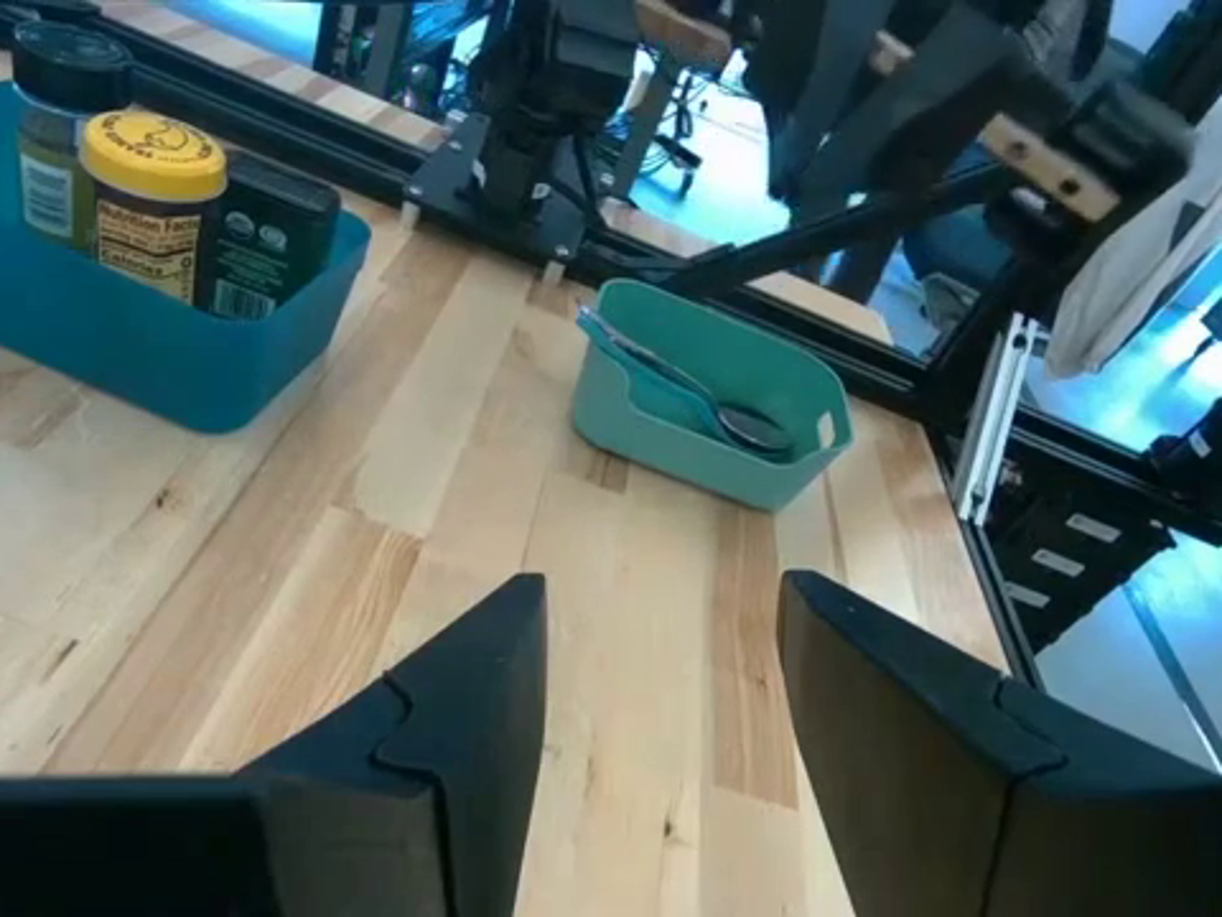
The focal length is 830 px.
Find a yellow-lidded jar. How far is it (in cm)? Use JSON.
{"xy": [151, 161], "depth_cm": 30.0}
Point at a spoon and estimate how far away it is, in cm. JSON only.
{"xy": [734, 421], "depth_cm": 50.8}
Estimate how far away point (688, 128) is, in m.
3.488
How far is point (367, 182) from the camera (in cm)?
57.9
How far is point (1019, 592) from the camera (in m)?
0.709
